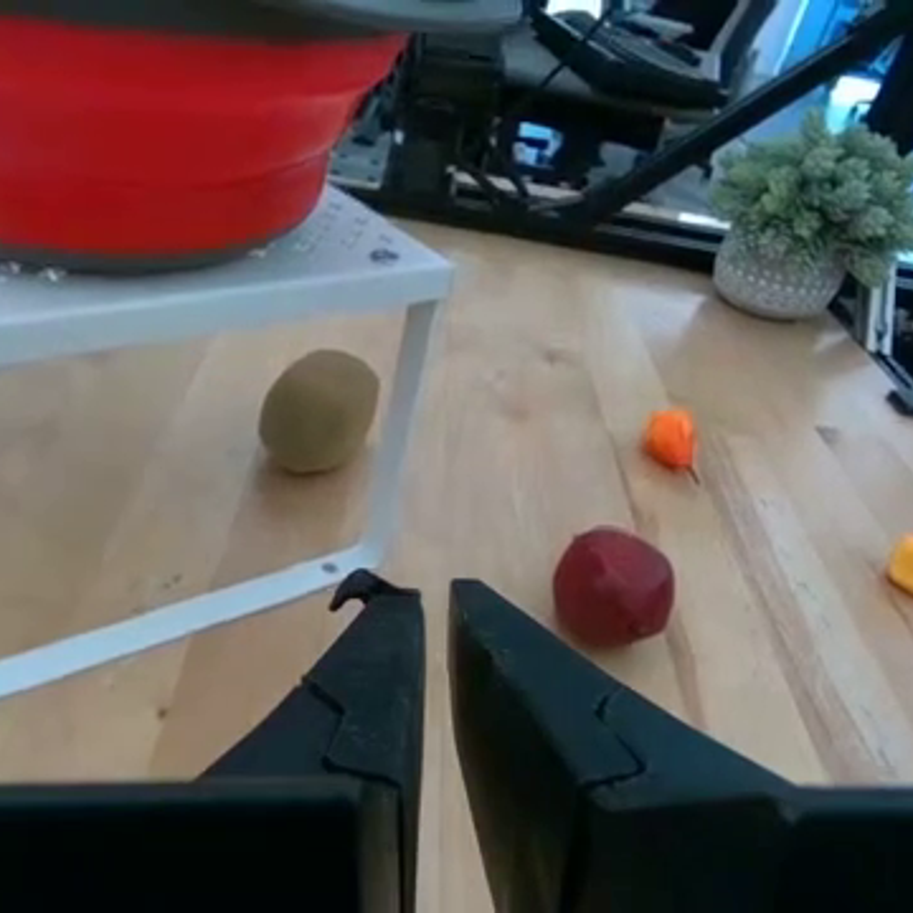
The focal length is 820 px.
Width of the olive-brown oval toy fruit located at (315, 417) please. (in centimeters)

5.0

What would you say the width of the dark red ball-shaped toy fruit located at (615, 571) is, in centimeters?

4.5

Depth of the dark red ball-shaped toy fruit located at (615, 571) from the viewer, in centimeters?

31.1

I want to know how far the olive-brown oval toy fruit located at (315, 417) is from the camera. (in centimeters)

37.1

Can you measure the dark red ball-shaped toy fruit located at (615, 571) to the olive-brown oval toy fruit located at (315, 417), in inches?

5.7

